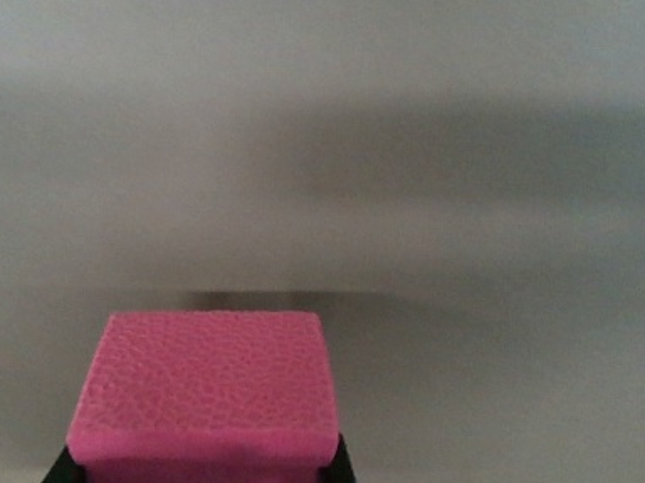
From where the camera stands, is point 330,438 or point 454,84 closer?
point 330,438

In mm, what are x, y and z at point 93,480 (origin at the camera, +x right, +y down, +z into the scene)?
(-46, 48, 127)

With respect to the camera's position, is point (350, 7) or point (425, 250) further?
point (425, 250)

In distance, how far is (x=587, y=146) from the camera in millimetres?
215

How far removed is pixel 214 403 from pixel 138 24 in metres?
0.11

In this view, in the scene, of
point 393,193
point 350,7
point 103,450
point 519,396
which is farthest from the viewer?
point 519,396

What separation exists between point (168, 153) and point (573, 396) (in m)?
0.17

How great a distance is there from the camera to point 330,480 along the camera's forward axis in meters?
0.14

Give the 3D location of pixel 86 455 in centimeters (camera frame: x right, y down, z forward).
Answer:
(-4.7, 4.3, 12.5)

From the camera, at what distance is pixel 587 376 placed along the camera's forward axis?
0.800ft

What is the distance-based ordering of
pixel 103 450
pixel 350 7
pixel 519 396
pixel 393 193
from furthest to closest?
pixel 519 396 → pixel 393 193 → pixel 350 7 → pixel 103 450

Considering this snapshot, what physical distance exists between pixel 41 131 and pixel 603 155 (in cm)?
17.5

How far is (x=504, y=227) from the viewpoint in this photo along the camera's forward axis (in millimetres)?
220

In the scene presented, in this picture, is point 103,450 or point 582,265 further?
point 582,265

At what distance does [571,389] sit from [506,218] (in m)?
0.07

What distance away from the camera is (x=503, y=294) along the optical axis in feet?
0.75

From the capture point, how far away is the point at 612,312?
236mm

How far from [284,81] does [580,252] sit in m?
0.11

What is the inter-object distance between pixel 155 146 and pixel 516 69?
11.2cm

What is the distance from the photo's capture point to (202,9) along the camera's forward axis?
184mm

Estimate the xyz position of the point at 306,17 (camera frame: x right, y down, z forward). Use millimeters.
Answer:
(-5, -65, 189)

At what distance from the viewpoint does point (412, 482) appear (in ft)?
0.82

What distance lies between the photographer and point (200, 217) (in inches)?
8.01
